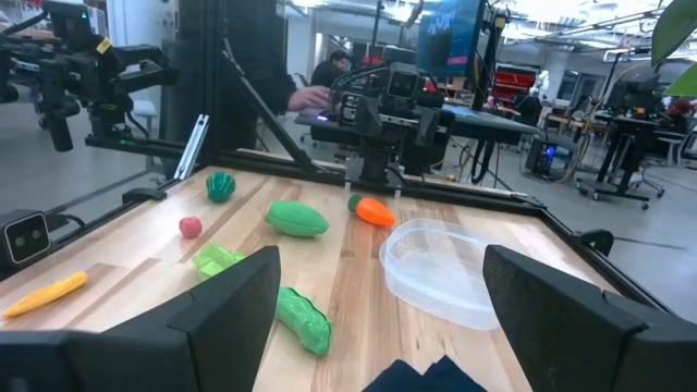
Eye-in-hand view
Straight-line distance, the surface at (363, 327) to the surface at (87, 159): 3.648m.
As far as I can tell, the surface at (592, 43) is 4.334m from the camera.
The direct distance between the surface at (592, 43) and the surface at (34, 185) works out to 5.831m.
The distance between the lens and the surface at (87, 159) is 3.118m.
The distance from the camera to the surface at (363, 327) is 0.362m.
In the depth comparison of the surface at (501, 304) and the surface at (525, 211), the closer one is the surface at (501, 304).
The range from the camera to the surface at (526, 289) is 0.084m.
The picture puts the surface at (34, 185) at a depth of 2.481m.
